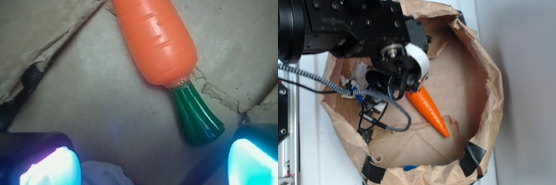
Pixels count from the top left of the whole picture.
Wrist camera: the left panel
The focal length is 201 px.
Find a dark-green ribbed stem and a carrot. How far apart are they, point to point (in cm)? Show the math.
Dark-green ribbed stem: pixel (198, 115), depth ≈ 9.2 cm
Carrot: pixel (148, 17), depth ≈ 9.1 cm
Difference across the image ≈ 5.0 cm
Depth difference = 9.2 - 9.1 = 0.1 cm
Total distance = √(difference across the image² + depth difference²) = √(5.0² + 0.1²) = 5.0 cm
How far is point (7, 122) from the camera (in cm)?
11.0
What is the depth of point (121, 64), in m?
0.11
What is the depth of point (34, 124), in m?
0.11
